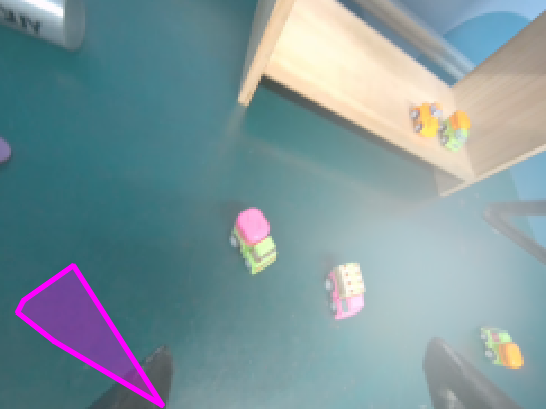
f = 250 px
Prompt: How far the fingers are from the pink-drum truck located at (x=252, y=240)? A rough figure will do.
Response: ~5 inches

